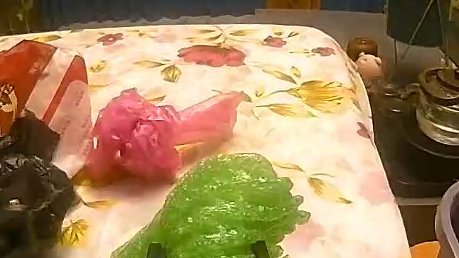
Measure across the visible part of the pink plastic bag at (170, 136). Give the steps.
Actual size ≈ 9.6 cm
Opposite edges: (92, 134), (225, 138)
Apparent size = sqrt((225 - 92)^2 + (138 - 134)^2) = 133 px
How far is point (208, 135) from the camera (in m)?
0.311
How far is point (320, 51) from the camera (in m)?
0.483
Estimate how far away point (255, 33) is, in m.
0.545
